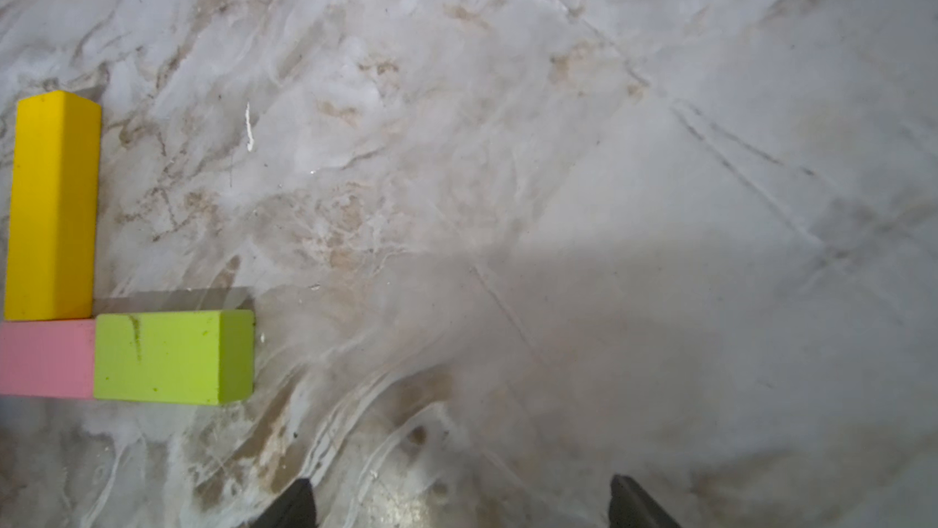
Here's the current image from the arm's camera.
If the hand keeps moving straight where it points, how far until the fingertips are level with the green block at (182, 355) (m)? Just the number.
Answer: 0.041
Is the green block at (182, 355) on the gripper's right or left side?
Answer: left
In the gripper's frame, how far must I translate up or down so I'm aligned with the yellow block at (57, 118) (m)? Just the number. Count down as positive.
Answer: -0.077
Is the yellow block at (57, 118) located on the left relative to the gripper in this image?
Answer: Yes
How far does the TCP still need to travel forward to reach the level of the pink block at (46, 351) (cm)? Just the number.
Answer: 5.7
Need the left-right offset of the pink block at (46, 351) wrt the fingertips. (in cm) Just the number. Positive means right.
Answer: -16.6
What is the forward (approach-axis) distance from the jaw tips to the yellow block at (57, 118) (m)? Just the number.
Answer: 0.103
